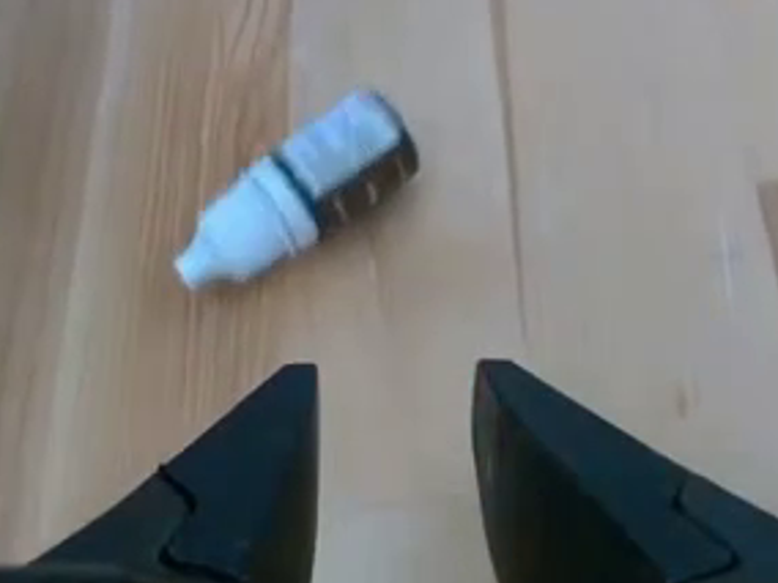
Looking at the small dropper bottle at <343, 165>, how wide is it?
1.8 cm

i need the depth for the small dropper bottle at <343, 165>
(A) 8.1 cm (B) 30.8 cm (C) 15.8 cm (D) 59.8 cm
(C) 15.8 cm

How much does the small dropper bottle at <343, 165> measure along its longest side?
(A) 4.8 cm (B) 2.3 cm (C) 3.4 cm
(A) 4.8 cm

